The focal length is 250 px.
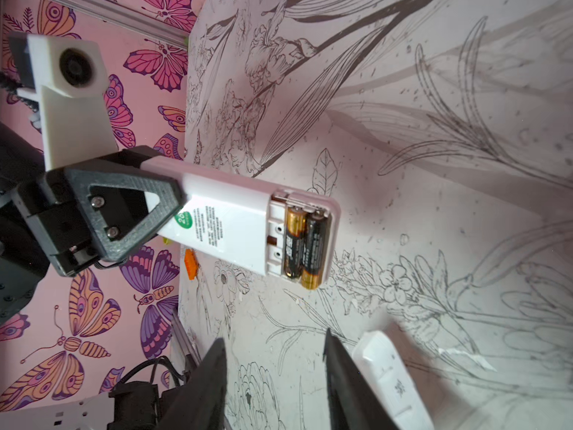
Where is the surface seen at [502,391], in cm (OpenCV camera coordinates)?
(9.5, 7.2, 11.7)

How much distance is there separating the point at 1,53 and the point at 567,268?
872 mm

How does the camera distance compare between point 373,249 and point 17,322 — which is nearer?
point 373,249

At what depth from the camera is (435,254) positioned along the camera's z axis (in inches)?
5.48

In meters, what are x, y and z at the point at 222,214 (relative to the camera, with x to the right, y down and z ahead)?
(-0.036, 0.000, 0.139)

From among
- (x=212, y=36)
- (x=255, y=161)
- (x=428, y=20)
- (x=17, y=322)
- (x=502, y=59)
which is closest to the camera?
(x=502, y=59)

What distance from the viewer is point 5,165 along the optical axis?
0.181 m

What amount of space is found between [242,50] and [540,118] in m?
0.353

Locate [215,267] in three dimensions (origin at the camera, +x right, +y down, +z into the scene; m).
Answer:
(-0.125, 0.084, 0.430)

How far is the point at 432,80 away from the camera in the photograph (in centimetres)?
14.1

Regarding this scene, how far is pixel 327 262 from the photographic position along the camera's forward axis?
13.6 cm

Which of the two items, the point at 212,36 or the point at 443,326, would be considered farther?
the point at 212,36

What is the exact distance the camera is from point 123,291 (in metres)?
0.652

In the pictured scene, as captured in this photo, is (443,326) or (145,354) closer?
(443,326)

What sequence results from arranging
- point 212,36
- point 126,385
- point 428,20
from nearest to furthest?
point 428,20, point 126,385, point 212,36

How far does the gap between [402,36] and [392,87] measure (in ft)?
0.091

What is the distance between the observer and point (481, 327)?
4.84 inches

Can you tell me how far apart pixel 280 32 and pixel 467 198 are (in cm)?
25.0

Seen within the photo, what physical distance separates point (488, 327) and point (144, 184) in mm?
190

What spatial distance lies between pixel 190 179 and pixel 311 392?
0.196m

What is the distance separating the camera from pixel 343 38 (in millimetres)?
196

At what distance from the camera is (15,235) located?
0.211 meters

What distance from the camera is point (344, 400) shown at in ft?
0.236
